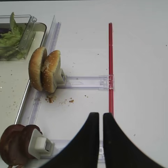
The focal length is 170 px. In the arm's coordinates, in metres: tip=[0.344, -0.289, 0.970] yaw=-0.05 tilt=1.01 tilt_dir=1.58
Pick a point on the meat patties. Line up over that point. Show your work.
Meat patties: pixel (12, 143)
Going straight down, the gripper lands at: (110, 166)
Error right in the image ≈ -0.143 m
Error up in the image ≈ 0.021 m
Image right, in the arm's axes = (cos(yaw), sin(yaw)) = (cos(-0.05), sin(-0.05)) = (0.999, -0.050)
Image up, in the arm's axes = (-sin(yaw), cos(yaw)) = (0.050, 0.999)
Move = error right × image right + error up × image up = -0.143 × (0.999, -0.050) + 0.021 × (0.050, 0.999) = (-0.142, 0.028) m
New position = tip + move = (0.344, -0.289) + (-0.142, 0.028) = (0.202, -0.261) m
Length of the move = √((-0.142)² + 0.028²) = 0.145 m
Lined up to begin with (within 0.02 m)? 0.145 ≥ 0.02, so no
